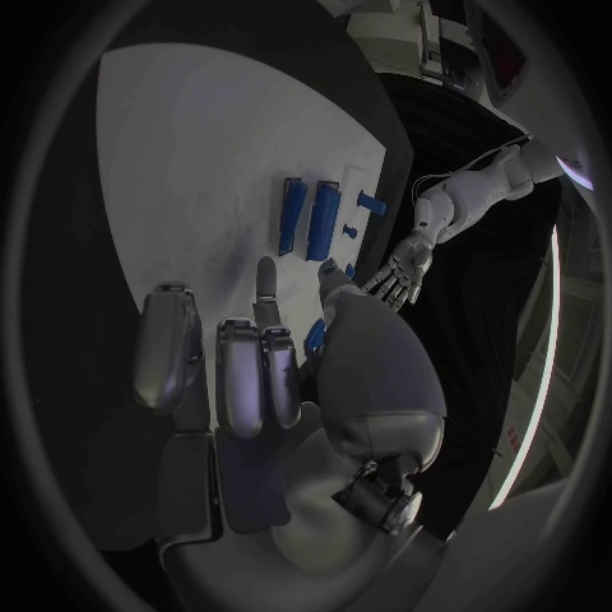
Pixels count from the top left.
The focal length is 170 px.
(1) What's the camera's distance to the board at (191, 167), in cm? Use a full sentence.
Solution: In camera coordinates, the board at (191, 167) has a depth of 7.3 cm.
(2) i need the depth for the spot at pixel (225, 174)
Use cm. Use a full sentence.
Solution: The spot at pixel (225, 174) lies at roughly 9.1 cm from the camera.
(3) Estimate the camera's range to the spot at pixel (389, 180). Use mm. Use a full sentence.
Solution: The z-distance from the camera to the spot at pixel (389, 180) is 354 mm.
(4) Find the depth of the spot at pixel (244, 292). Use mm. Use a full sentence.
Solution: The spot at pixel (244, 292) appears at a camera distance of 148 mm.
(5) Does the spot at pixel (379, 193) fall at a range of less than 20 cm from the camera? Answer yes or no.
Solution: no
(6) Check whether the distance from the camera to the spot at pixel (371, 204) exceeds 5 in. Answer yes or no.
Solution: yes
